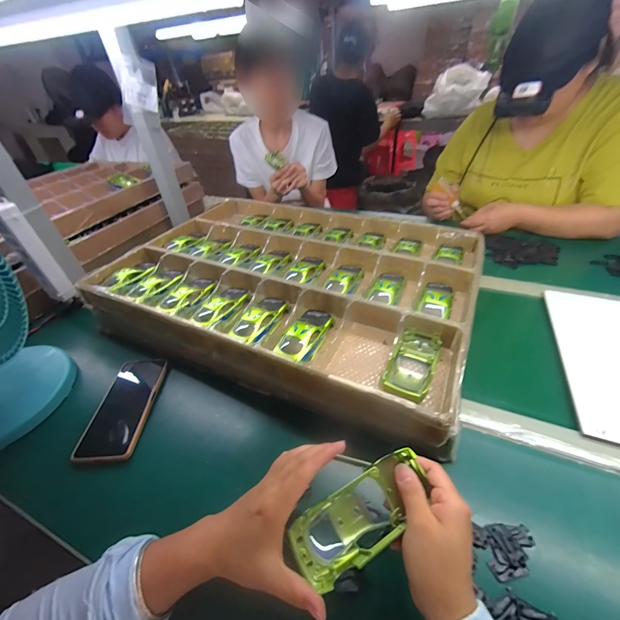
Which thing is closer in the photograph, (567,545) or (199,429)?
(567,545)

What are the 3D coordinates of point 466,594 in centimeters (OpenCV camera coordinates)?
(11.4, 20.7, 21.4)

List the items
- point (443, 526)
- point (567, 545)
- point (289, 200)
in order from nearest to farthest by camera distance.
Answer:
point (443, 526) → point (567, 545) → point (289, 200)

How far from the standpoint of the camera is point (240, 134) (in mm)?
1068

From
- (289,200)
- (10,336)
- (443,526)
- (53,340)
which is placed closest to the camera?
(443,526)

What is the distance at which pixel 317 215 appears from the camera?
0.755 meters

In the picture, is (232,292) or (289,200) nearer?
(232,292)

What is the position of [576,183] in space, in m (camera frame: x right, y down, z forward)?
(0.657, -0.313, 0.726)

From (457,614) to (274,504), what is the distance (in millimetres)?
148

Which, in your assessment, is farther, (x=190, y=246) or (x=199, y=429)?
(x=190, y=246)

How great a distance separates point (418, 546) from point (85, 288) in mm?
607

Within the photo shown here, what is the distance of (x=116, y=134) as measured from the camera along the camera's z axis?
127.8 centimetres

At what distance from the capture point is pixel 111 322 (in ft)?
1.813

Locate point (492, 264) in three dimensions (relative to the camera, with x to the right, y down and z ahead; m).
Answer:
(0.431, -0.108, 0.695)

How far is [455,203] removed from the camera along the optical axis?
81.2cm

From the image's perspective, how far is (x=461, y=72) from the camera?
172.9 cm

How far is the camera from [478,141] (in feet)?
2.808

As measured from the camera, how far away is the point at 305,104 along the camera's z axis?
66.21 inches

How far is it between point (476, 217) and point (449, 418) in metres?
0.677

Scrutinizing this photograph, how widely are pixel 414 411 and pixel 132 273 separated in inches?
22.36

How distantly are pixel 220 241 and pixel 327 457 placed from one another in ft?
1.843

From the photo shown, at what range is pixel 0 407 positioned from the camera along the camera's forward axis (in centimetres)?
43.7

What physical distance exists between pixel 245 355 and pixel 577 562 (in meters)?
0.411
